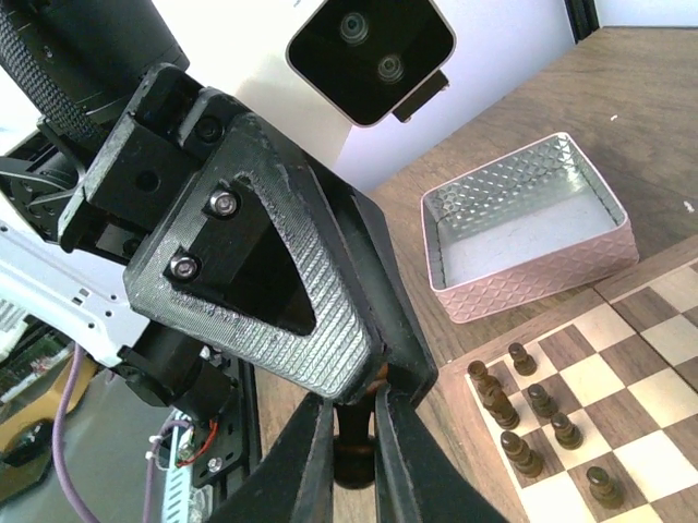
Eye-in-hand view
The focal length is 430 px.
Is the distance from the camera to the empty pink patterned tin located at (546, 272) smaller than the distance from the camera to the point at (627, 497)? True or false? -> false
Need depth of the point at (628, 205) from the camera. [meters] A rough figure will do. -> approx. 0.40 meters
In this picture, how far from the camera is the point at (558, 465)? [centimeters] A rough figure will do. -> approx. 26 centimeters
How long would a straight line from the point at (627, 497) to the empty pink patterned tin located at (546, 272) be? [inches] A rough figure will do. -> approx. 7 inches
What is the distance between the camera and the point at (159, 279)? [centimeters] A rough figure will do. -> approx. 12 centimeters
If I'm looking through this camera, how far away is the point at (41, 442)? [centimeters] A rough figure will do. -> approx. 72 centimeters
